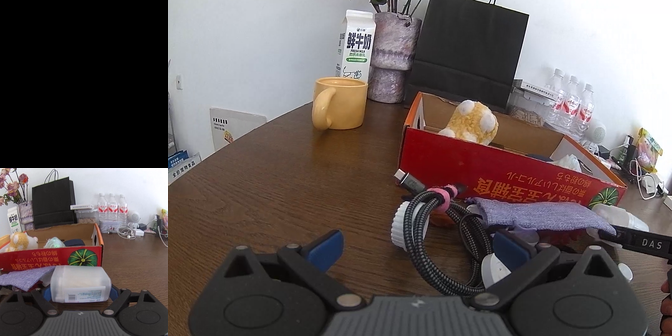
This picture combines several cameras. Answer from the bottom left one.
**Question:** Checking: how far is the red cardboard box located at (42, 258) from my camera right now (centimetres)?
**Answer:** 19.3 cm.

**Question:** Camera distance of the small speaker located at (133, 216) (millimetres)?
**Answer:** 501 mm.

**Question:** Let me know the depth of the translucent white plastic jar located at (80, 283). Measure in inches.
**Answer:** 4.3 in.

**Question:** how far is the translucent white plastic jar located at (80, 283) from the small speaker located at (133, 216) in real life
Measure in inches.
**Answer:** 22.1 in.

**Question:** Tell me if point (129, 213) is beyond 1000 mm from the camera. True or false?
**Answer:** False.

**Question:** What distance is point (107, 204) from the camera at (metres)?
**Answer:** 0.518 m.

